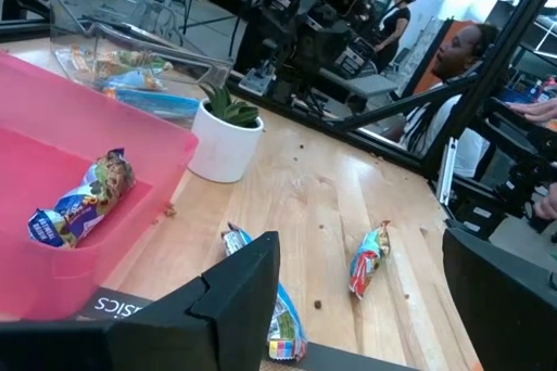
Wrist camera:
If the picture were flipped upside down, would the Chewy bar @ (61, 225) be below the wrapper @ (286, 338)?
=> Yes.
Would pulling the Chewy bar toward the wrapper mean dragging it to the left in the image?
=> No.
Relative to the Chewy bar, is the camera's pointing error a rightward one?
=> Yes.
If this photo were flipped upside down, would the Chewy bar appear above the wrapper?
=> No.
